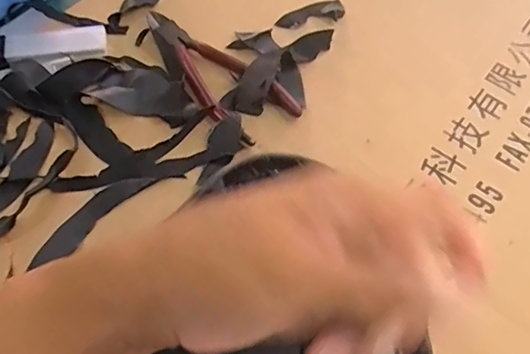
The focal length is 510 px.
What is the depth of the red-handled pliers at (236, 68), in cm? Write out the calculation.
Edge pixels: (148, 28), (301, 115)
Actual size parallel to the image plane: about 14.1 cm
Apparent size = sqrt((301 - 148)^2 + (115 - 28)^2) = 176 px
Distance from the camera = focal length * actual size / apparent size = 510 * 14.1 / 176 = 40.9 cm
